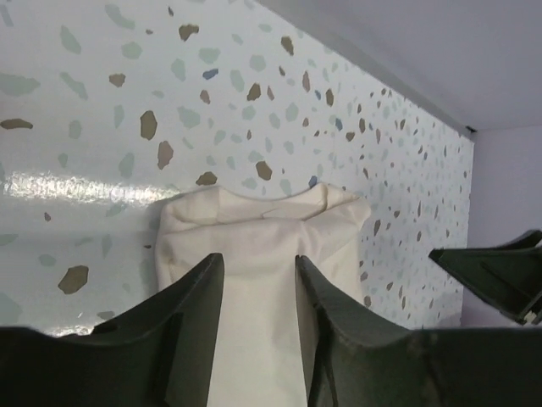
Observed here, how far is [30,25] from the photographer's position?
185mm

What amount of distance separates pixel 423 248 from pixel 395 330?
54.9cm

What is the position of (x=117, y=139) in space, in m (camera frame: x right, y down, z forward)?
(-0.106, -0.044, 0.219)

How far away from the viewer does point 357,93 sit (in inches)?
16.08

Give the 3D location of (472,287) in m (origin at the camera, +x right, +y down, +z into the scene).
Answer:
(0.193, 0.080, 0.322)

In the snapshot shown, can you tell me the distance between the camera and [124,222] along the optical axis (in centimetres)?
22.4

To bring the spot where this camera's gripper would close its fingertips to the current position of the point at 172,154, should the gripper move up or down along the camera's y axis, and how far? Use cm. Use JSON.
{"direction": "up", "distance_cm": 6.3}

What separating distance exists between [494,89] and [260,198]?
0.41 m

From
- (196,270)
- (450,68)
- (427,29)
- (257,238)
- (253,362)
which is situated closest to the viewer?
(196,270)

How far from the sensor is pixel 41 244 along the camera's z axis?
19.2 cm

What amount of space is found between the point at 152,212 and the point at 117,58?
10.6 cm

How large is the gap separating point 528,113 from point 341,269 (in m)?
0.49

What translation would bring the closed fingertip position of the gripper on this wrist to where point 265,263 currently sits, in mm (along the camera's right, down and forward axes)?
(-1, 22, 122)

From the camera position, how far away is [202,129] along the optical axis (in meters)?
0.26

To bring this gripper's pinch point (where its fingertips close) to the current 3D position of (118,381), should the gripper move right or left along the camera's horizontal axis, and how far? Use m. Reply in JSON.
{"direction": "left", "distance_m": 0.017}

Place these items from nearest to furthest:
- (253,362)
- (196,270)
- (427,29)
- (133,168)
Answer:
(196,270) < (133,168) < (253,362) < (427,29)

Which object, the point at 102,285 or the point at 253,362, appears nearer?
the point at 102,285

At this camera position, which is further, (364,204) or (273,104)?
(364,204)

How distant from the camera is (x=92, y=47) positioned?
0.21 m

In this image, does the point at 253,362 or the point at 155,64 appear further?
the point at 253,362

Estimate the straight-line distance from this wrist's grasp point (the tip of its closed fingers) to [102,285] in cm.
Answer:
12.9

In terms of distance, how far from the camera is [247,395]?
306 millimetres

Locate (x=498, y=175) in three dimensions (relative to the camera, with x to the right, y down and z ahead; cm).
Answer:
(49.8, -6.8, 73.4)

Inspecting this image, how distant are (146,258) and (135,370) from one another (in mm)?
196

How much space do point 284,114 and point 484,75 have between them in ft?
1.01

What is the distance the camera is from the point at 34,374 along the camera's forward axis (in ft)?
0.12

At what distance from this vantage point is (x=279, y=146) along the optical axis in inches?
12.61
